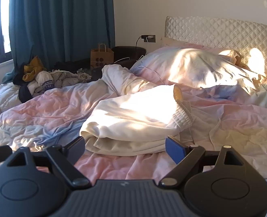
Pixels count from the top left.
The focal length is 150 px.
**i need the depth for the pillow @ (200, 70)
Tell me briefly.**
From where the picture was taken, the pillow @ (200, 70) is about 69.7 centimetres away.

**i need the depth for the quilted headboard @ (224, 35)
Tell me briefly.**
From where the picture was taken, the quilted headboard @ (224, 35) is about 93.3 centimetres away.

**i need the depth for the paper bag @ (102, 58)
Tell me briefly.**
From where the picture was taken, the paper bag @ (102, 58) is about 177.5 centimetres away.

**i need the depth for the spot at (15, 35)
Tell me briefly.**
From where the picture was taken, the spot at (15, 35) is about 110.6 centimetres away.

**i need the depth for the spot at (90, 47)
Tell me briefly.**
From where the picture was taken, the spot at (90, 47) is about 192.3 centimetres away.

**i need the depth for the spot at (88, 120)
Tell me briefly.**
From where the picture was taken, the spot at (88, 120) is about 48.1 centimetres away.

